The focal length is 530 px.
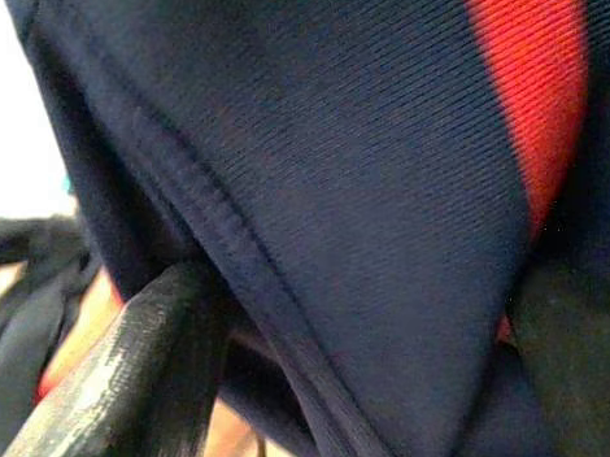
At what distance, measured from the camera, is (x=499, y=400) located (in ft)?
0.322

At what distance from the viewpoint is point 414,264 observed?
8.4cm

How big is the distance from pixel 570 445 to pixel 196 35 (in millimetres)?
77

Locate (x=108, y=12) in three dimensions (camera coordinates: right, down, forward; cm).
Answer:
(-2.6, -2.8, 7.2)

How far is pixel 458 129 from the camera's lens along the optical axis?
0.239ft

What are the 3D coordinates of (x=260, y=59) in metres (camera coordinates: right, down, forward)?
(-0.006, -0.022, 0.071)

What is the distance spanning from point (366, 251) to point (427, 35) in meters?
0.033

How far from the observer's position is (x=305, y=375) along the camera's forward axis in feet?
0.322

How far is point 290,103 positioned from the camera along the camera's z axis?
0.073 m

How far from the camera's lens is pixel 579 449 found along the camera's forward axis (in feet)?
0.223

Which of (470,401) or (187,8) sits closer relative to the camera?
(187,8)

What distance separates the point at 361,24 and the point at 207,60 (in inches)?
0.82

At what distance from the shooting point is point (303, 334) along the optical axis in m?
0.093

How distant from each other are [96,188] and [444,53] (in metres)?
0.059

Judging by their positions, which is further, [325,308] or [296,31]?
[325,308]

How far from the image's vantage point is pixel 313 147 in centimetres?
7.6

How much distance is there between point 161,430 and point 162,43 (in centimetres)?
5.0

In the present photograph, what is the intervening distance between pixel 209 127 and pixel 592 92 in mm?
58

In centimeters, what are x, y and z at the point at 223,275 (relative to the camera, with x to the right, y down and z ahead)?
(-1.4, 0.8, 8.9)

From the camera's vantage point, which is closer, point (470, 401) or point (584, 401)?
point (584, 401)

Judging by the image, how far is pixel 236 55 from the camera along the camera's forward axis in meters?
0.071
